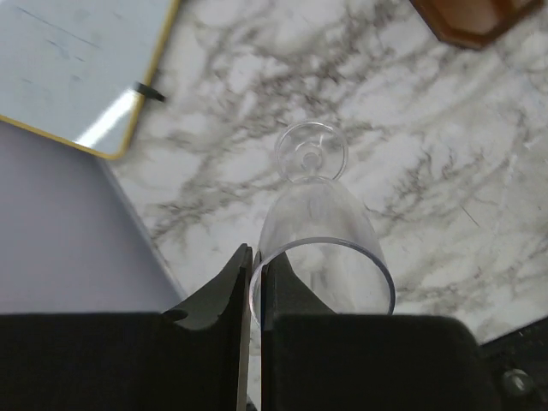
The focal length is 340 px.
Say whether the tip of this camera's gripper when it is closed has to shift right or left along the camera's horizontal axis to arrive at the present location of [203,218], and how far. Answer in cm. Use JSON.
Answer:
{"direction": "left", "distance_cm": 10.1}

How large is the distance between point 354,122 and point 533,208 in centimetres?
22.2

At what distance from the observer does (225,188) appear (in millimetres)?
476

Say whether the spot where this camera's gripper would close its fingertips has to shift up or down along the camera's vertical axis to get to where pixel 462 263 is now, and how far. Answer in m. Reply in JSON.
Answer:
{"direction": "down", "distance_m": 0.045}

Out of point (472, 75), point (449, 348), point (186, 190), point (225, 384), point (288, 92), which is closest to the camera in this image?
point (449, 348)

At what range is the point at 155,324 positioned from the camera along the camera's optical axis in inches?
1.30

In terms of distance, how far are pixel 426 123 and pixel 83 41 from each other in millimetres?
447

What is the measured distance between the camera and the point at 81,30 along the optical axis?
42.9 centimetres

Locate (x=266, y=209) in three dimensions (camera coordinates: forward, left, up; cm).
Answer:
(46.1, 1.4, 0.1)

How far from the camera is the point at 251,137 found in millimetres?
457

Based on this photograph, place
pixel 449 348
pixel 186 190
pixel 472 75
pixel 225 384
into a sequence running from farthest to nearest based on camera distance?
1. pixel 186 190
2. pixel 472 75
3. pixel 225 384
4. pixel 449 348

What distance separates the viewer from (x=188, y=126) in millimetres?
483

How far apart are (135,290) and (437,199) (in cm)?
42.7

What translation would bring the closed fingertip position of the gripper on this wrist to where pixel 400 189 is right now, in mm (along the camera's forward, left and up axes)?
(259, -157, 43)

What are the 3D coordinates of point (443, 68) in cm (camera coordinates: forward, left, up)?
(38.2, -19.0, 16.2)

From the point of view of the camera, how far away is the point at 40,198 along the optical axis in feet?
1.461

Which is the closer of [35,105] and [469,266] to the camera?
[469,266]

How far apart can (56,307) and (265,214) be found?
0.898 feet

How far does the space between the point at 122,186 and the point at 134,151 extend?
0.196ft

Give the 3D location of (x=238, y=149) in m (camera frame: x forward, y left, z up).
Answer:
(0.464, 0.053, 0.084)

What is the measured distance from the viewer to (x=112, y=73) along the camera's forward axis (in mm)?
452

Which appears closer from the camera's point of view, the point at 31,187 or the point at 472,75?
the point at 472,75

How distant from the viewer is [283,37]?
0.431 metres

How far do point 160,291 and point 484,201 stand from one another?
1.516ft

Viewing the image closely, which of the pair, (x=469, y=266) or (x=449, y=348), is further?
(x=469, y=266)

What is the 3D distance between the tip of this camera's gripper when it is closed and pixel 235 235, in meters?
0.335

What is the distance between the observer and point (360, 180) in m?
0.421
